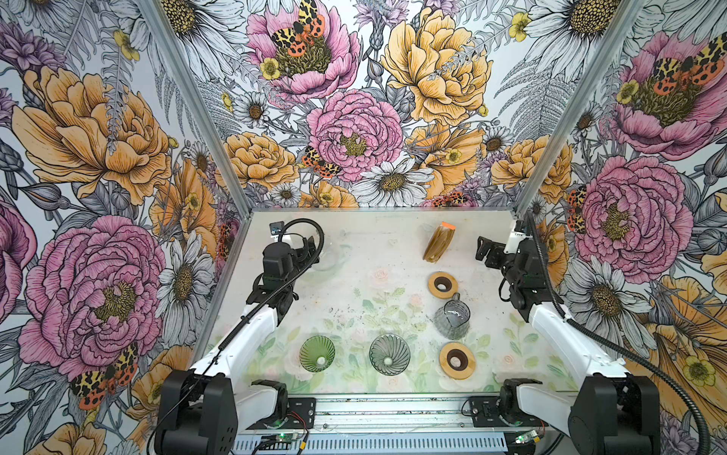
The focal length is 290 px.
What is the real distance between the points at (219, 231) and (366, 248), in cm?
55.6
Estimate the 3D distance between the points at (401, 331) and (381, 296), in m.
0.136
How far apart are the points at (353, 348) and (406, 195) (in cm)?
66.8
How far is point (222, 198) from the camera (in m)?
1.107
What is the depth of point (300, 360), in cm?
76.7
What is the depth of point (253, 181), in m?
1.180
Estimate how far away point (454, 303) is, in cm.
88.3
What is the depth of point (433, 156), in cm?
109.6
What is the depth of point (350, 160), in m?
1.101
